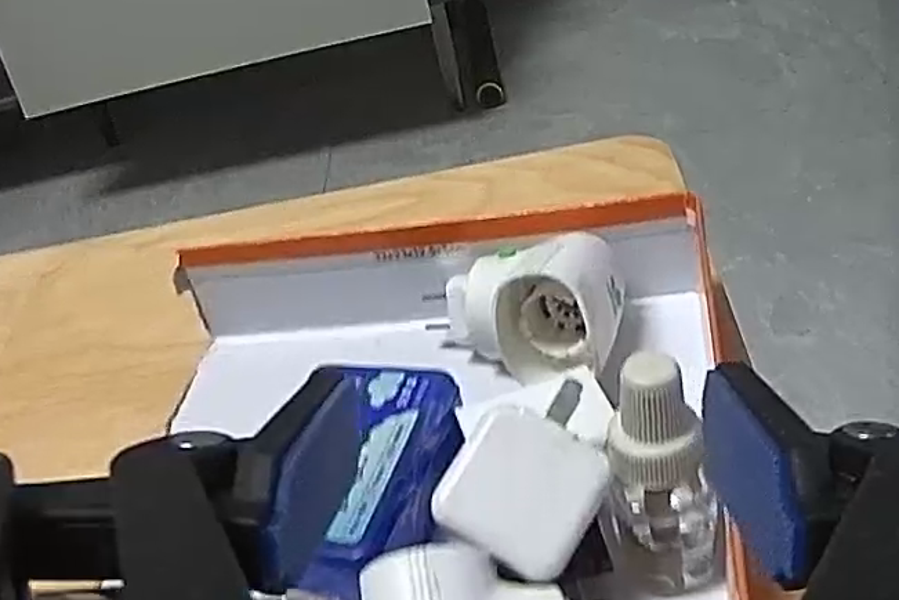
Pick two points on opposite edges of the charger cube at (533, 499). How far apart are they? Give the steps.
Physical size ≈ 4.3 cm
Endpoints: (459, 453), (587, 533)
Size in the image = √((587 − 459)² + (533 − 453)²) = 151 px
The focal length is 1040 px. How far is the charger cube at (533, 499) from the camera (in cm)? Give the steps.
Distance = focal length × physical size ÷ size in the image = 1040 × 4.3 ÷ 151 = 29.6 cm
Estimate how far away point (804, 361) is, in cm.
93.0
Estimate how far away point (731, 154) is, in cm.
128.6
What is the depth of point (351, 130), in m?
1.532
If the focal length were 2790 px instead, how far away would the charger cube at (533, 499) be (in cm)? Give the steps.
Distance = focal length × physical size ÷ size in the image = 2790 × 4.3 ÷ 151 = 79.5 cm
